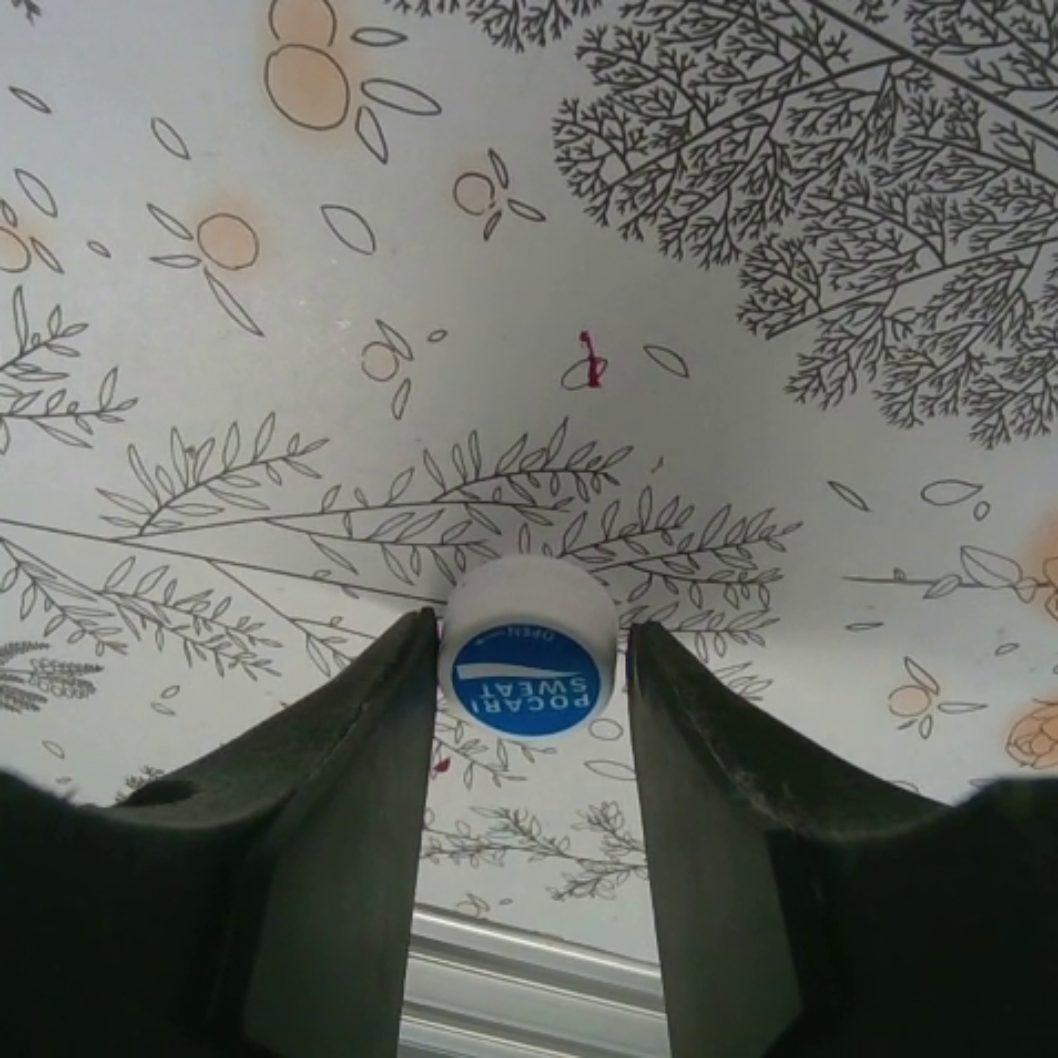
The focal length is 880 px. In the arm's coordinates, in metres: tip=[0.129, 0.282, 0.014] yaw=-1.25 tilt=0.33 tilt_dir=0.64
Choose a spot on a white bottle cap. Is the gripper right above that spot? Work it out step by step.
White bottle cap: pixel (529, 650)
Spot straight below the gripper: (530, 634)
Offset right in the image ≈ 0.001 m
Offset up in the image ≈ 0.006 m
Image right, in the arm's axes = (cos(yaw), sin(yaw)) = (cos(-1.25), sin(-1.25)) = (0.315, -0.949)
Image up, in the arm's axes = (-sin(yaw), cos(yaw)) = (0.949, 0.315)
Move = offset right * image right + offset up * image up = 0.001 * (0.315, -0.949) + 0.006 * (0.949, 0.315) = (0.006, 0.001) m
Target = tip + move = (0.129, 0.282) + (0.006, 0.001) = (0.135, 0.283) m
Distance to move = sqrt(0.006^2 + 0.001^2) = 0.006 m
Lined up (within 0.02 m)? 0.006 < 0.02, so yes
